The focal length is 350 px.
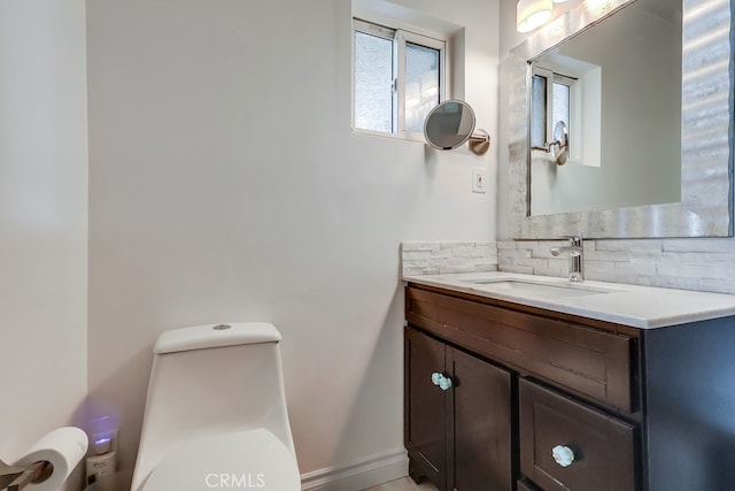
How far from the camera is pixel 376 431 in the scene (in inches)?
57.6

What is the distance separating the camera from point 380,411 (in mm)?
1473

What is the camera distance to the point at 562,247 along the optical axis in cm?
128

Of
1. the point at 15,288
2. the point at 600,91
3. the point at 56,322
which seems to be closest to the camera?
the point at 15,288

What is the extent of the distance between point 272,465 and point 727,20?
5.49ft

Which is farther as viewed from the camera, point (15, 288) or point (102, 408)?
point (102, 408)

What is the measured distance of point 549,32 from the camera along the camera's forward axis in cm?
144

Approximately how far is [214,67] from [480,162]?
3.91ft

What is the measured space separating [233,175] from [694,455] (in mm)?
1448

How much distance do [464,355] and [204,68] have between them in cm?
131

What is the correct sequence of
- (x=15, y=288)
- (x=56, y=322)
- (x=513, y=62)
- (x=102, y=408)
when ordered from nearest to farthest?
(x=15, y=288), (x=56, y=322), (x=102, y=408), (x=513, y=62)

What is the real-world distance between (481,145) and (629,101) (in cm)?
57

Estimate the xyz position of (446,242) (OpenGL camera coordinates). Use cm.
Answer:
(36, 2, -158)

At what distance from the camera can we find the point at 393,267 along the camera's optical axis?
148 centimetres

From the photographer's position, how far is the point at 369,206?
143 centimetres

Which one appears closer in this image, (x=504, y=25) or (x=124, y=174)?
(x=124, y=174)

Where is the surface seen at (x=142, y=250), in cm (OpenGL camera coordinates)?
(-73, -1, -112)

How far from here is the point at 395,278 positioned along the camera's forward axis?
1.49 m

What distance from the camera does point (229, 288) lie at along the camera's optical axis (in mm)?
1223

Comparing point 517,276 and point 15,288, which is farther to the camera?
point 517,276

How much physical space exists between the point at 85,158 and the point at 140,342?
23.4 inches

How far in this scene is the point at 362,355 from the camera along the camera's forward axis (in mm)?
1434

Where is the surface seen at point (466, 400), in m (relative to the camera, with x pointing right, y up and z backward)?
(0.32, -0.51, -1.13)
